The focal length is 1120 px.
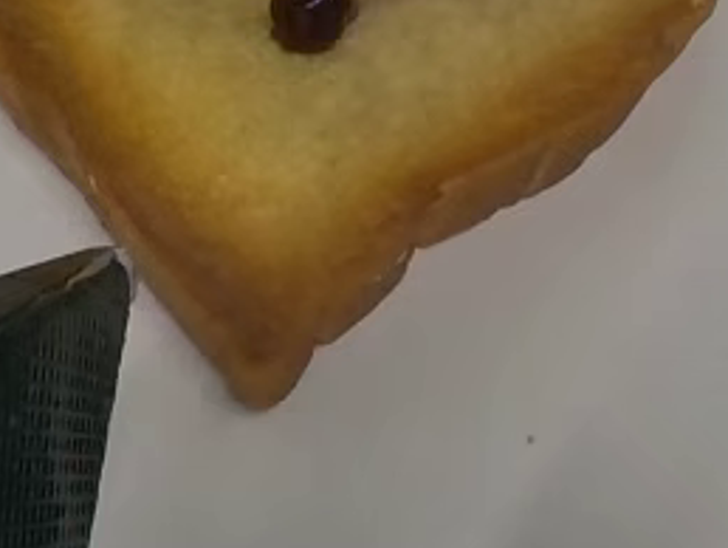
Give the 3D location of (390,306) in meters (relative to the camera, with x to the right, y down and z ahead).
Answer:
(0.004, 0.005, 0.186)

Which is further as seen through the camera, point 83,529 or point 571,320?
point 571,320

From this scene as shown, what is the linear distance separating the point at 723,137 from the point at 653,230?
0.093 ft

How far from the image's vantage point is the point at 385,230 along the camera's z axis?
175 millimetres

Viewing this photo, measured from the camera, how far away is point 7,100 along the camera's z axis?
18.7 centimetres

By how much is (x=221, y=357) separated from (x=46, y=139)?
4.8 cm

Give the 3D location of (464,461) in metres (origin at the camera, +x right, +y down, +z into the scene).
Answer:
(0.015, 0.029, 0.174)

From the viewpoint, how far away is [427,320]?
0.185m

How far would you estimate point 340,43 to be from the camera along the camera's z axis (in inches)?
7.46

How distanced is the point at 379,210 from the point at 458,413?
34mm

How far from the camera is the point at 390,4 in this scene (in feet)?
0.641

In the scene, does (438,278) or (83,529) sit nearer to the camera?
(83,529)

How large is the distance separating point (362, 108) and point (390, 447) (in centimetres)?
5.4

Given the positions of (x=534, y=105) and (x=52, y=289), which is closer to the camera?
(x=52, y=289)

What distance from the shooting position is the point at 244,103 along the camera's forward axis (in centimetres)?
18.1

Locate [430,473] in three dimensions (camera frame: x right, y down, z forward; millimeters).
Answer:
(10, 30, 172)

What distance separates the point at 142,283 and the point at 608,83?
0.087 metres

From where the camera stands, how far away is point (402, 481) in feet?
0.562

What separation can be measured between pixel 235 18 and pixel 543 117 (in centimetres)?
5.5

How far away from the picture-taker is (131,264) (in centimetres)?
18.4

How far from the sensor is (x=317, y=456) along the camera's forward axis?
6.76 inches
